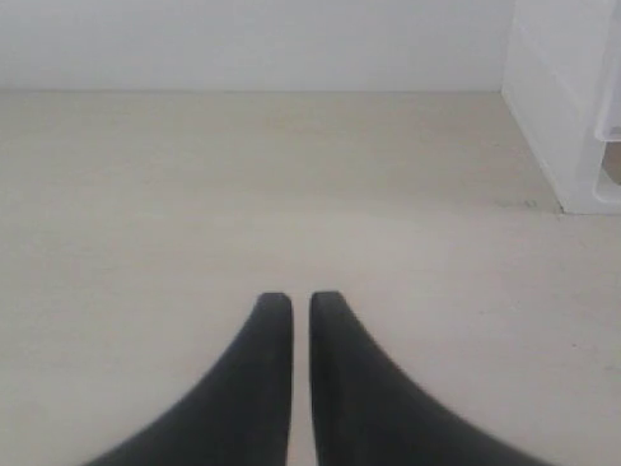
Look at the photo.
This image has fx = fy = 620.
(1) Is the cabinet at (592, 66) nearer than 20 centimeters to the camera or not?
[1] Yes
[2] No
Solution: [2]
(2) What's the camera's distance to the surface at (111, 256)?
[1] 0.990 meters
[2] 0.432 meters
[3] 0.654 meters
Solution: [2]
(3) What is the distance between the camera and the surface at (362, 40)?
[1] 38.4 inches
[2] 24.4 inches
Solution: [2]
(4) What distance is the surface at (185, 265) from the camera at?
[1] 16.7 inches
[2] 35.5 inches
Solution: [1]
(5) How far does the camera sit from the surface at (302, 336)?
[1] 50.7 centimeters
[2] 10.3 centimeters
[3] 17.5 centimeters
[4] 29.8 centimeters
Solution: [2]
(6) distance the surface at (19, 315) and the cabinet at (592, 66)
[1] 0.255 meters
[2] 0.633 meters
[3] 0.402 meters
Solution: [3]
